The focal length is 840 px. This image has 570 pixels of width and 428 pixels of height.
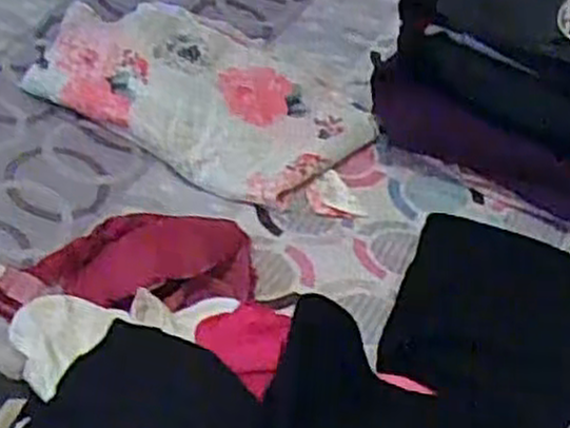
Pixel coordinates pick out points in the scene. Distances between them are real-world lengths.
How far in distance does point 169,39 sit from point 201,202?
0.729ft

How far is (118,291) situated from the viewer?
2.424ft

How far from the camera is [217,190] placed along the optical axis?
87.5 cm

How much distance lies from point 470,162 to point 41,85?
18.73 inches

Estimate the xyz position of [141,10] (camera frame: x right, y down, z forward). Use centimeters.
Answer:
(-17.9, -25.4, 103.9)

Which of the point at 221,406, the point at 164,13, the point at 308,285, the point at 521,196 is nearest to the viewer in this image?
the point at 221,406

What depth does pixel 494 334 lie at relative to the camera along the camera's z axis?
0.760 meters

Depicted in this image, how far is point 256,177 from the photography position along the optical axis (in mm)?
863

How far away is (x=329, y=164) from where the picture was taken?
0.901 metres

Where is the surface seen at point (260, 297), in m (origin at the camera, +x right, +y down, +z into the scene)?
(-0.023, 0.078, 0.783)

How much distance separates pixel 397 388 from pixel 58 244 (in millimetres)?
354

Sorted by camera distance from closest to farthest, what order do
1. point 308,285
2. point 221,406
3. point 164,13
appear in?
point 221,406
point 308,285
point 164,13

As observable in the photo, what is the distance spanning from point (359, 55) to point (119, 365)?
597 mm

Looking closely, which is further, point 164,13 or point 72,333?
point 164,13

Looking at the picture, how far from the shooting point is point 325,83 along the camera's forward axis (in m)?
0.989

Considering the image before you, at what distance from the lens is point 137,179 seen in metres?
0.881

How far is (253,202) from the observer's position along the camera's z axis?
85.7cm

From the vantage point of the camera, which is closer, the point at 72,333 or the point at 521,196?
the point at 72,333

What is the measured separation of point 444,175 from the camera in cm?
91.7

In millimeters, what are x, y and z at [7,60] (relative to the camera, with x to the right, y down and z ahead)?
(-334, -185, 1000)

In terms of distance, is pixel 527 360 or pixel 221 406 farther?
pixel 527 360

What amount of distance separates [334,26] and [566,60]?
37.6cm

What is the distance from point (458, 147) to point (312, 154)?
0.516 ft
